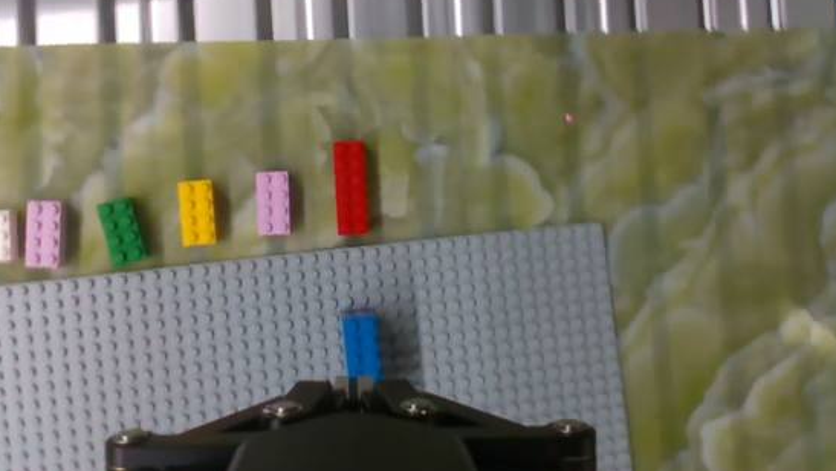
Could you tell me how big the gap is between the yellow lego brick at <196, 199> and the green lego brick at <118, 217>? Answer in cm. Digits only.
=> 2
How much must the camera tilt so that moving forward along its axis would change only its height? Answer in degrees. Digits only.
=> 7
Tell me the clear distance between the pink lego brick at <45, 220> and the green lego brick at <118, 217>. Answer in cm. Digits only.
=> 2
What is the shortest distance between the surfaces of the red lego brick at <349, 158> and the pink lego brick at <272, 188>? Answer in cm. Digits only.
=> 2
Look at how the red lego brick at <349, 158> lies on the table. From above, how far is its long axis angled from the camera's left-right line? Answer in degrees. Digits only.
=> 90
